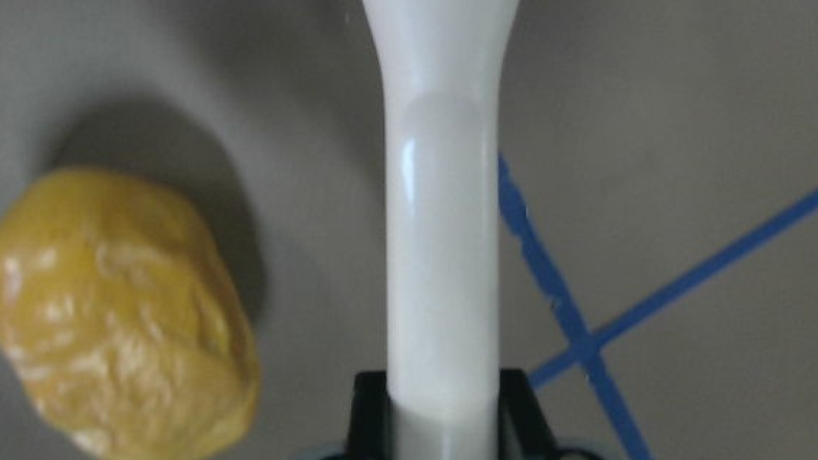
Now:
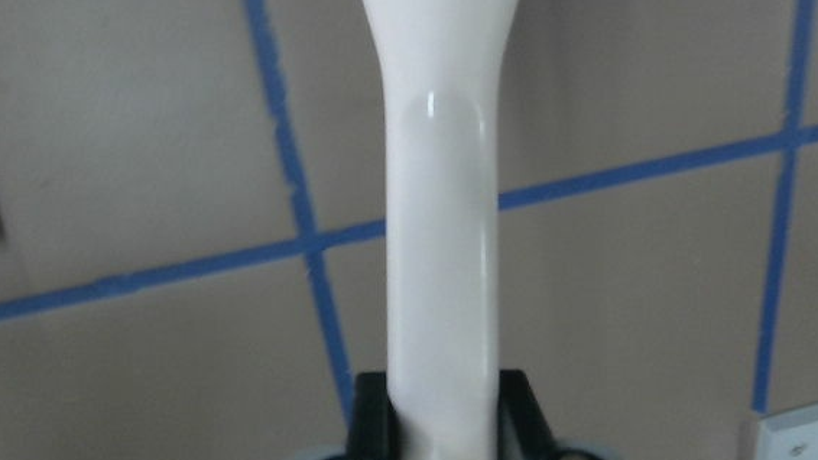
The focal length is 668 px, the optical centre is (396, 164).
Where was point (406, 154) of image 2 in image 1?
moved
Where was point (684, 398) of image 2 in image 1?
out of view
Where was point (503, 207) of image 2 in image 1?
[773, 228]
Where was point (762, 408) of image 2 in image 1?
out of view
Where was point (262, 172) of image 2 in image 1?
[508, 295]
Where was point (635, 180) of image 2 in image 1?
out of view
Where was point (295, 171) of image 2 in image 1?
[545, 279]
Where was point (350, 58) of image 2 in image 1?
[578, 132]
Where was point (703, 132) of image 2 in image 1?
out of view
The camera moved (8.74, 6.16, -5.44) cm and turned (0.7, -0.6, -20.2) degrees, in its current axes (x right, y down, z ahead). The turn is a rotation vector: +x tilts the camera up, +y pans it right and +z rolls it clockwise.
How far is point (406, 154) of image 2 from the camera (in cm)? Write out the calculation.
Same point in image 1: it moved, so can't triangulate
Estimated depth ≈ 14.1 cm
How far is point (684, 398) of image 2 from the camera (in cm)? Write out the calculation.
Same point in image 1: out of view, so can't triangulate
Estimated depth ≈ 39.8 cm
